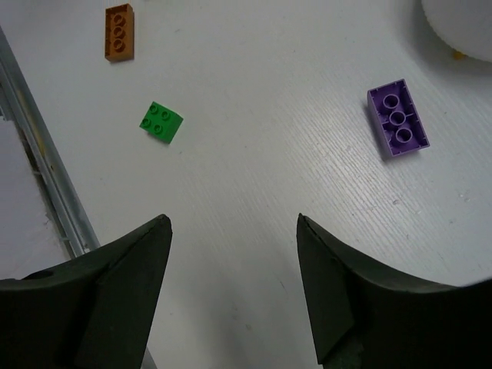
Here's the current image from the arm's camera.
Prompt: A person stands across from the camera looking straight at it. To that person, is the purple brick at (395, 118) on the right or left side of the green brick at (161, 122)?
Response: Left.

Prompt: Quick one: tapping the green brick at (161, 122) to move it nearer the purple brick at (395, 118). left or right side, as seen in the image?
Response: Left.

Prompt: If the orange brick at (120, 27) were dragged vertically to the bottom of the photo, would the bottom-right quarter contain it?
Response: No.

